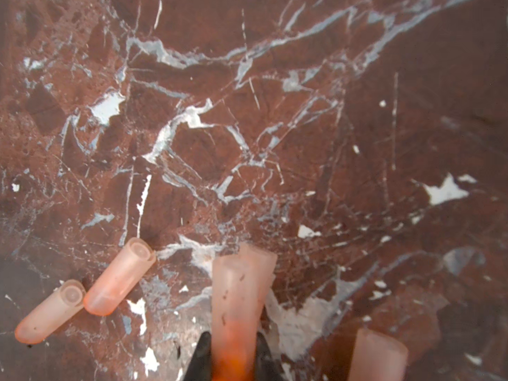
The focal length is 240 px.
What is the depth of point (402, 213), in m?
0.088
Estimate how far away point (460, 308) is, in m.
0.083
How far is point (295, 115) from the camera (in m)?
0.100
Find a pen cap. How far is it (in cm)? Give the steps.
Location: (62, 304)
Edge pixels: (41, 302), (60, 325)
Span in the image = sqrt((60 - 41)^2 + (325 - 302)^2) = 30 px
True span ≈ 1.5 cm
Distance from the camera = focal length * true span / span in the image = 240 * 1.5 / 30 = 12.0 cm
